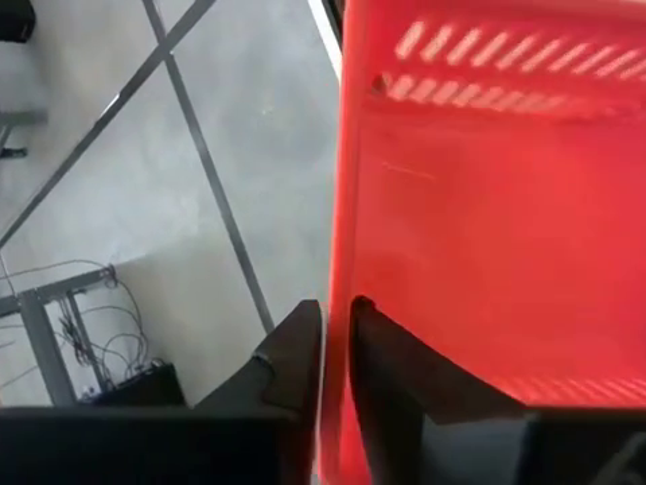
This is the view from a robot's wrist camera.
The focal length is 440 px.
The camera is separated from pixel x=6, y=70 by 2.9m.
Pixel x=81, y=107 lies at roughly 2.4m from the camera.
Measured from the camera, pixel x=213, y=123 is 1.8m away.
From the camera's viewpoint, the farther of pixel x=290, y=337 and pixel x=248, y=125 is pixel x=248, y=125.
The distance between the lens and pixel x=249, y=338 is 2.0m.
